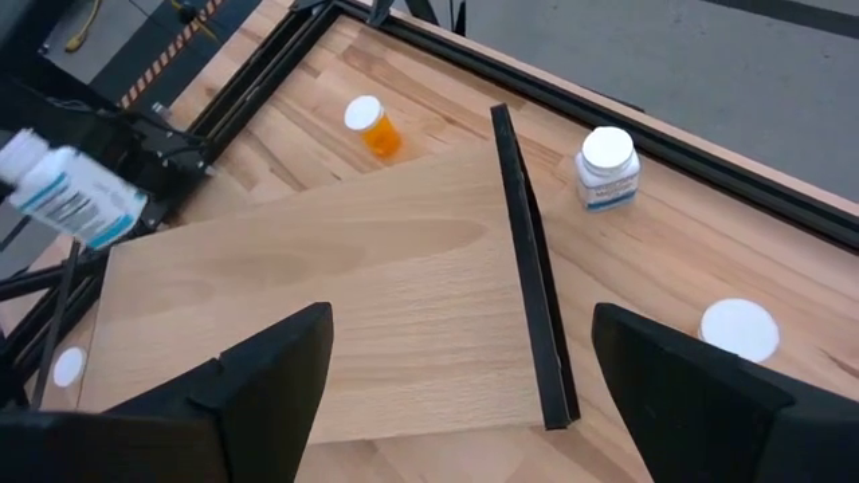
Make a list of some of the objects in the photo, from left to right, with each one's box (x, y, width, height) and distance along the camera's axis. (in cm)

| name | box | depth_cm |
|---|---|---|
| white round lid | [54, 347, 32, 41] | 51.1 |
| wooden board | [81, 144, 461, 299] | 30.7 |
| wooden board | [173, 0, 686, 483] | 38.6 |
| white round lid | [344, 95, 40, 36] | 48.6 |
| orange pill bottle | [344, 95, 57, 62] | 48.4 |
| white round lid | [581, 126, 53, 46] | 35.6 |
| white round lid | [699, 299, 81, 63] | 29.5 |

